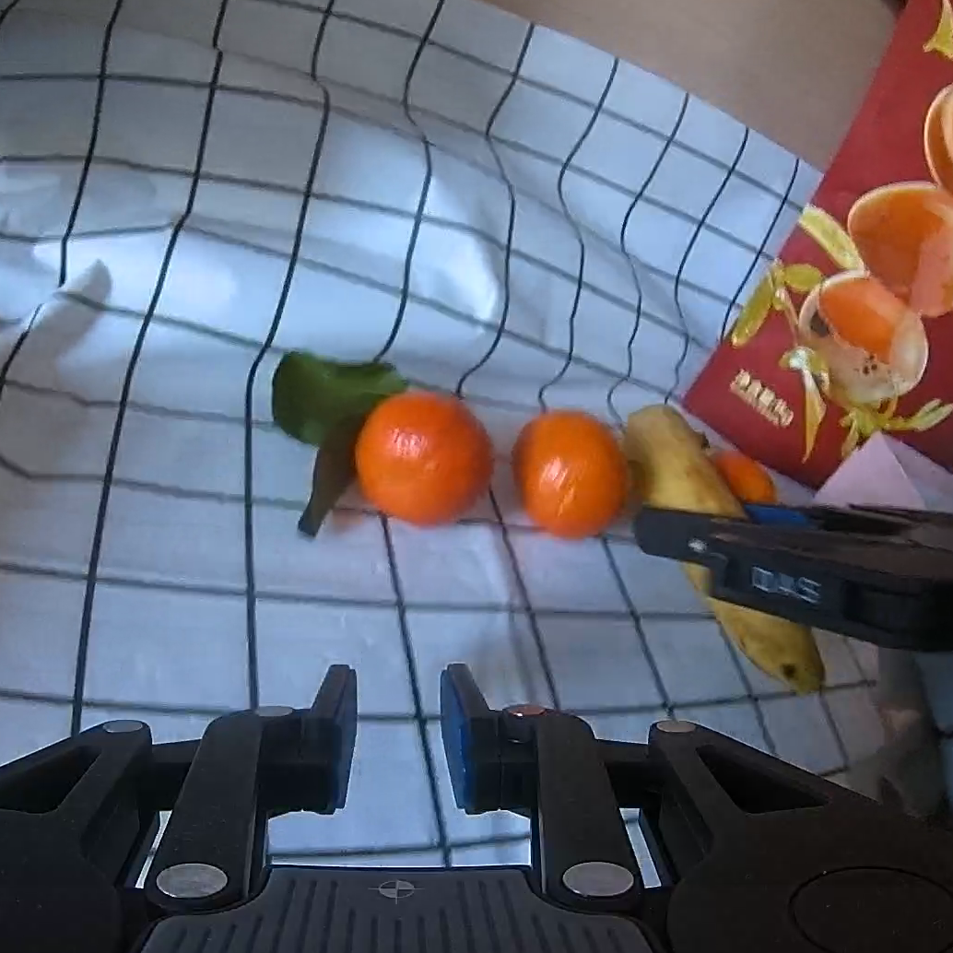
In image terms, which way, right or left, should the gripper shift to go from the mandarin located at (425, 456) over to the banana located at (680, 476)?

right

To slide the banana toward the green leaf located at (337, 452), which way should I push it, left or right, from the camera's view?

left

